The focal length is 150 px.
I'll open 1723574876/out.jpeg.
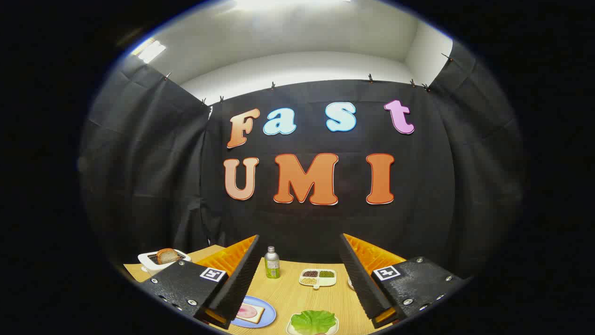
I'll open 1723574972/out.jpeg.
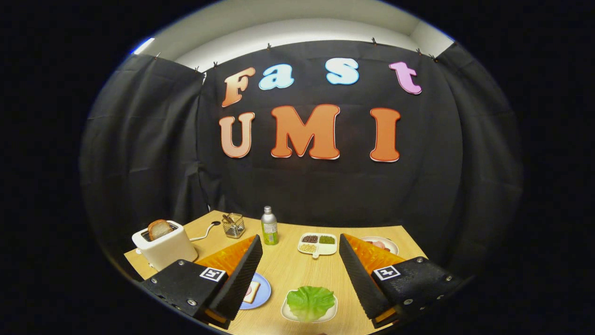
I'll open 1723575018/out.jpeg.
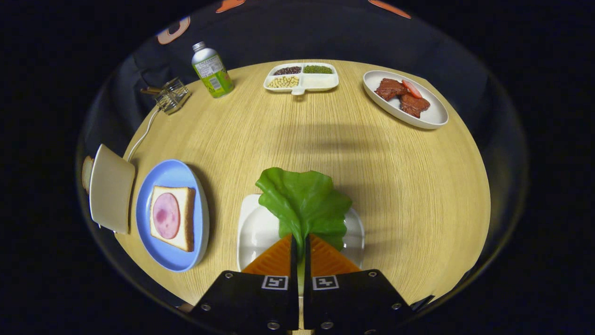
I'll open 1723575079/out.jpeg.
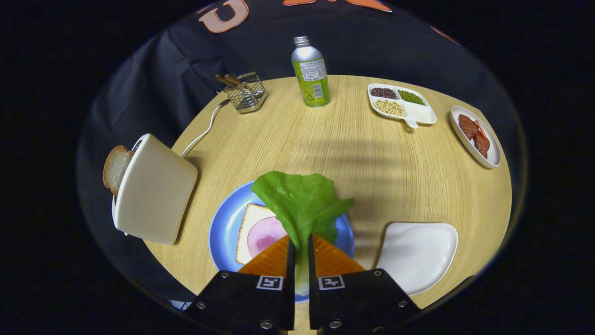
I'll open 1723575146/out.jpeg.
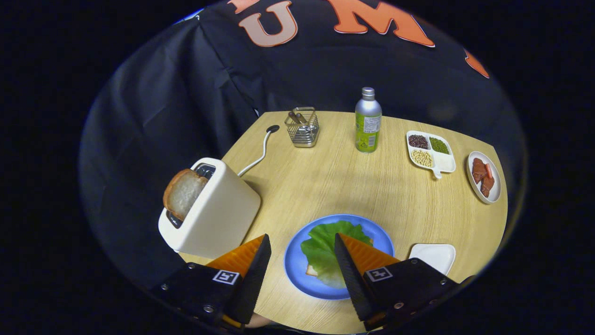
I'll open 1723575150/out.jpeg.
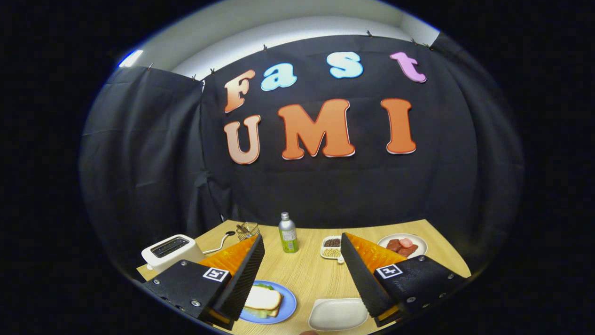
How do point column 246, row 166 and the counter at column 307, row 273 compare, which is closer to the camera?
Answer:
counter at column 307, row 273
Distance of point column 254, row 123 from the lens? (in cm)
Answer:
89.8
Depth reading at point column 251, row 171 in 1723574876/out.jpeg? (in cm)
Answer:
102.2
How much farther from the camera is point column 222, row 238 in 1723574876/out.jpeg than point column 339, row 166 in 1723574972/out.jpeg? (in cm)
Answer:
27.9
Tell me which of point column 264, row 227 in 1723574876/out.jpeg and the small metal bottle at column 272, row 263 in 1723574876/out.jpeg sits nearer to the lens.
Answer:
small metal bottle at column 272, row 263 in 1723574876/out.jpeg
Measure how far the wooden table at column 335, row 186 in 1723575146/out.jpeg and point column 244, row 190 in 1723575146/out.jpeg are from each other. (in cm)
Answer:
21.3
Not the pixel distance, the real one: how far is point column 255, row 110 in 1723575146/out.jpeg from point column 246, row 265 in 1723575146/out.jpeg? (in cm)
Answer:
105.5
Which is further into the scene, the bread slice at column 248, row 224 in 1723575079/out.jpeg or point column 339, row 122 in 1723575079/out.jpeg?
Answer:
point column 339, row 122 in 1723575079/out.jpeg
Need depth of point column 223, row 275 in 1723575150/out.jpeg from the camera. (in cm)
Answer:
5.8
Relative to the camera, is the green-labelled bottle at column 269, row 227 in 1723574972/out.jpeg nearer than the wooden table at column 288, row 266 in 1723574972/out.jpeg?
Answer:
Nope
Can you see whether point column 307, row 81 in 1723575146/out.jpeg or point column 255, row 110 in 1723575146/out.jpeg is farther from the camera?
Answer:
point column 255, row 110 in 1723575146/out.jpeg
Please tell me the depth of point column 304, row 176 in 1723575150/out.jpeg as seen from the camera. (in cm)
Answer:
81.6
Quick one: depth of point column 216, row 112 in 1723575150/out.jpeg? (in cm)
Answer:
104.6
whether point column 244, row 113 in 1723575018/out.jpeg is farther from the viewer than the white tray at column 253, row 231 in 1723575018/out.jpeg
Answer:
Yep
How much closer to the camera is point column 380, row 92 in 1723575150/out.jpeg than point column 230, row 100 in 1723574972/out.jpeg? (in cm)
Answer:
36.9
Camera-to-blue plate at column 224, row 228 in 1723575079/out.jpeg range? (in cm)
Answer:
20.5
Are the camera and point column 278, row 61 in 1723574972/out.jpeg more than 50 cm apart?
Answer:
Yep
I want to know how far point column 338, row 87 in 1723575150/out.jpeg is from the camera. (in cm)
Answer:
69.1
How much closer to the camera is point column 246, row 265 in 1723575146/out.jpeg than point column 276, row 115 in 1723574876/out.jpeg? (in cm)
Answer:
101.6
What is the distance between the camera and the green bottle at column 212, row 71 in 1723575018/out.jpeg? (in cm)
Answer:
23.5
